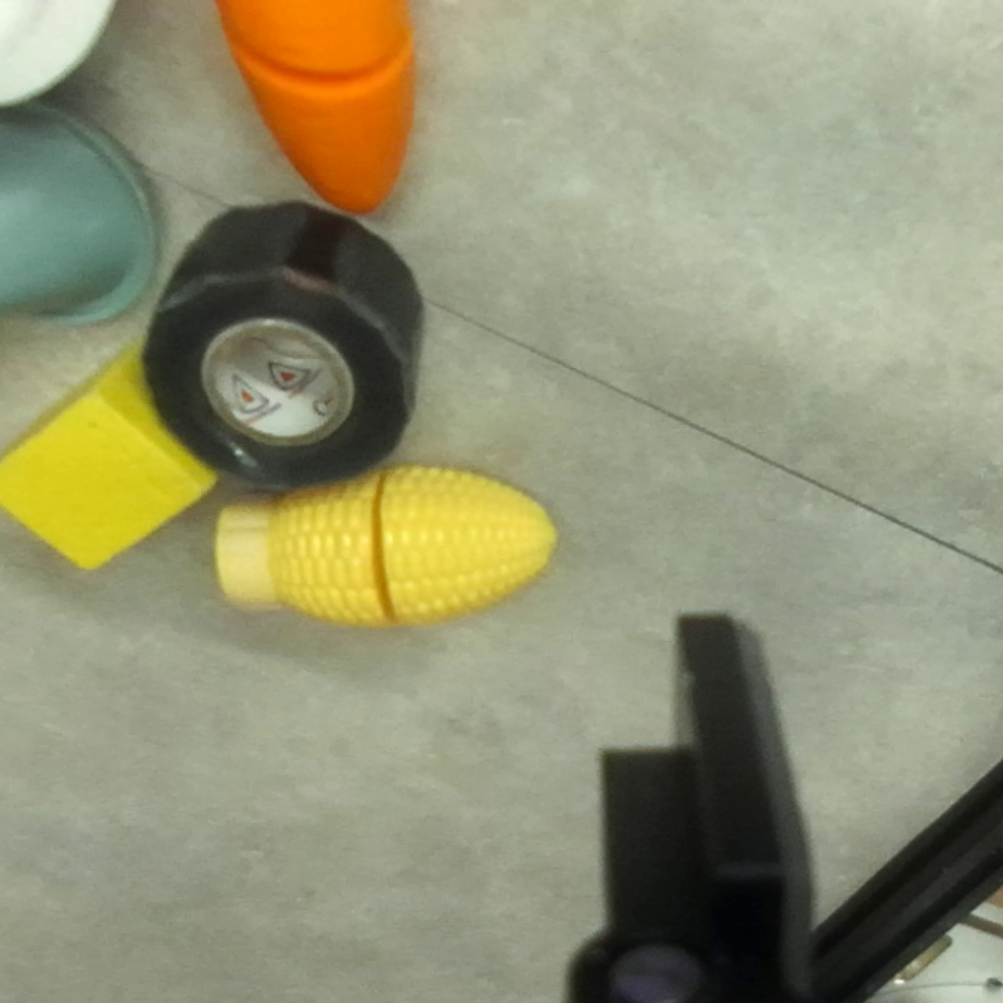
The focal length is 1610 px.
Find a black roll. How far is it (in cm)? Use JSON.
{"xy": [336, 273], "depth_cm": 32.5}
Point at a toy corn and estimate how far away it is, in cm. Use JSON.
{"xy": [391, 547], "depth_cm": 36.7}
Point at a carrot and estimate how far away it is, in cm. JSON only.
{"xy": [309, 5], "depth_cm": 28.2}
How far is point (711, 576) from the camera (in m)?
0.41
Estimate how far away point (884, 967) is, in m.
0.52
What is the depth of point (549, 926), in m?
0.52
